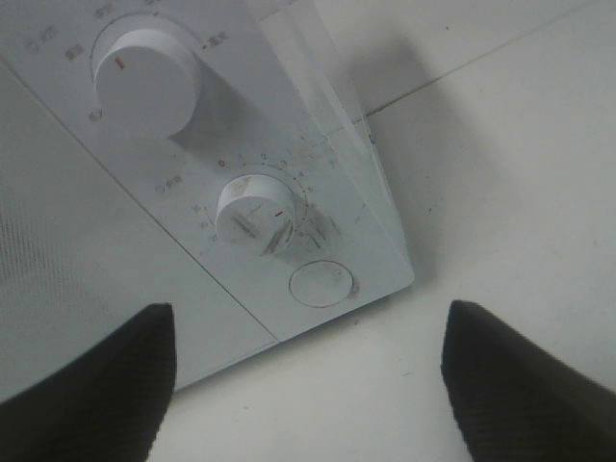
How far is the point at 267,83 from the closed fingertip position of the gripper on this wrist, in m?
0.114

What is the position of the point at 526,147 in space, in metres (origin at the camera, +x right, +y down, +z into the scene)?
(0.151, -0.045, 0.333)

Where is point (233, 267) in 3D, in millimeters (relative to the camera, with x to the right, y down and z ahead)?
(-39, 29, 254)

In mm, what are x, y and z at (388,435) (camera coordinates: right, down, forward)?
(39, 109, 236)

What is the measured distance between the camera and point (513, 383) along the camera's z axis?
8.7 cm

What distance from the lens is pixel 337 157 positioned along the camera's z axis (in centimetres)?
21.9

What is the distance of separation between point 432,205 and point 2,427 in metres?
0.301

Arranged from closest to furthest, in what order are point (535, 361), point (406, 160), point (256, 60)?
point (535, 361) → point (256, 60) → point (406, 160)

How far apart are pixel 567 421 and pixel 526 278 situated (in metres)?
0.204

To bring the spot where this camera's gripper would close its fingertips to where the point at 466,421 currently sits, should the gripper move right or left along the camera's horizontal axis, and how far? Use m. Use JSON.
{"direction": "right", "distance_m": 0.035}

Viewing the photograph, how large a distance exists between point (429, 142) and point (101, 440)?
35.5 cm

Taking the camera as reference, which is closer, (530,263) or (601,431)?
(601,431)

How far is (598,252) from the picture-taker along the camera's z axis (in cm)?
24.8

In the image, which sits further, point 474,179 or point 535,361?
point 474,179

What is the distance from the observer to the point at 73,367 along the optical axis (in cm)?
8.6

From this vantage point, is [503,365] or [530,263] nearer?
[503,365]

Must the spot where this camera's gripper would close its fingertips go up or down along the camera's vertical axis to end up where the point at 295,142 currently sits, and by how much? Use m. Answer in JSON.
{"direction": "up", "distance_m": 0.062}

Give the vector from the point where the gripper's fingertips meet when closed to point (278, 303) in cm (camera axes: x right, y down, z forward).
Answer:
(-1.7, 2.0, 15.2)

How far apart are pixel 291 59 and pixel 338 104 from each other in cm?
8.6

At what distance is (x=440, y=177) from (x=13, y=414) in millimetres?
323

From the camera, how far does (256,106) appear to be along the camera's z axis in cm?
20.1

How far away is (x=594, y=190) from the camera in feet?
0.913

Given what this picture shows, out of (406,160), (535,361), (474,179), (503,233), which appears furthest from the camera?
(406,160)

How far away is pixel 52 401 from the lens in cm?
7.4

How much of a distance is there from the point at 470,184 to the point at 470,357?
0.814 ft

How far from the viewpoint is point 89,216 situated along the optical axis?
0.756 ft

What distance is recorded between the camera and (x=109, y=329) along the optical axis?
0.911 feet
